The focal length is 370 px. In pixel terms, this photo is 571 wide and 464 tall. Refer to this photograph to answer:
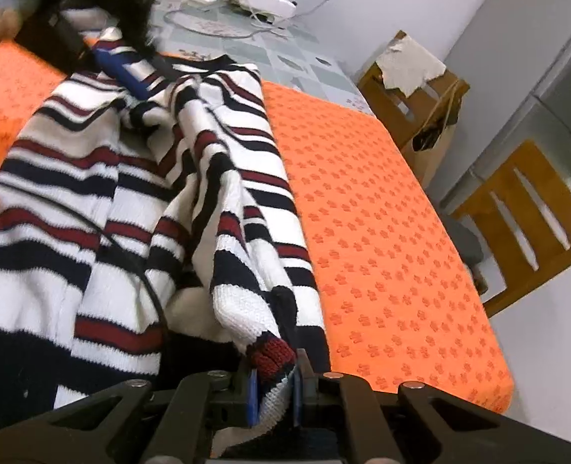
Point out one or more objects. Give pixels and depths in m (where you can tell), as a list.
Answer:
- sleeve cuff (271, 357): 0.112 m
- striped sweater (94, 212): 0.225 m
- wooden chair (529, 217): 0.930 m
- thin black cable (49, 202)
- orange cloth (374, 242): 0.389 m
- cardboard box (414, 97): 1.184 m

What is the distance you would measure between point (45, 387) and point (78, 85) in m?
0.32

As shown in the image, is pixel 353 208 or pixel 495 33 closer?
pixel 353 208

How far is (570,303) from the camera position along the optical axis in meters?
1.27

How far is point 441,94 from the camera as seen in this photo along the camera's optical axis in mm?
1083

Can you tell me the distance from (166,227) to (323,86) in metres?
0.54

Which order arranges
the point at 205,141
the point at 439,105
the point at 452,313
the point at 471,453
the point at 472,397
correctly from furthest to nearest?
the point at 439,105
the point at 452,313
the point at 472,397
the point at 205,141
the point at 471,453

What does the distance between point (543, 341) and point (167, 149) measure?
174.4cm

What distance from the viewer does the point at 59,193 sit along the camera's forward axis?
8.89 inches

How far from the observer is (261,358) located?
0.11 m

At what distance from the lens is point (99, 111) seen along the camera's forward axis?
0.30 metres

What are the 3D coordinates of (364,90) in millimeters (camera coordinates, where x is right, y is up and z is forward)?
(301, 547, 1349)

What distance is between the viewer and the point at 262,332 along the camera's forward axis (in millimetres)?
121

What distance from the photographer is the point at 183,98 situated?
11.20 inches

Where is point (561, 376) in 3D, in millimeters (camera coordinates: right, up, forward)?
(1226, -591, 1217)

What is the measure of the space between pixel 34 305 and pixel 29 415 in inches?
2.30

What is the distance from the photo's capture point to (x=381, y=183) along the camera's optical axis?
1.617 feet

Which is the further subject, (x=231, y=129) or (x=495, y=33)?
(x=495, y=33)
